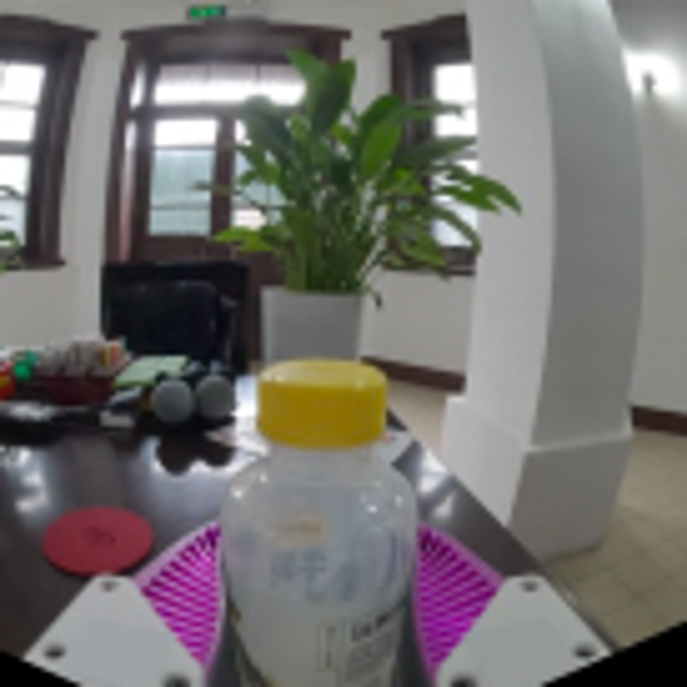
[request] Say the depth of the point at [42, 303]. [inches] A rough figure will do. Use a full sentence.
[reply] The camera is separated from the point at [42, 303] by 110in.
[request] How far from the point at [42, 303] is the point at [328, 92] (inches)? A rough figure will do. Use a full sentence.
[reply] The point at [42, 303] lies at a distance from the point at [328, 92] of about 127in.
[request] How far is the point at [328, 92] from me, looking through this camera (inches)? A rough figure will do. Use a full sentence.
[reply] From the viewpoint of this photo, the point at [328, 92] is 21in away.
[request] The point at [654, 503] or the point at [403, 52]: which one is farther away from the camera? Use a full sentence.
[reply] From the camera's viewpoint, the farther of the point at [654, 503] and the point at [403, 52] is the point at [403, 52].
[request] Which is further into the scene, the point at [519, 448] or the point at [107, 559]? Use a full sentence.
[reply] From the camera's viewpoint, the farther of the point at [519, 448] and the point at [107, 559] is the point at [519, 448].
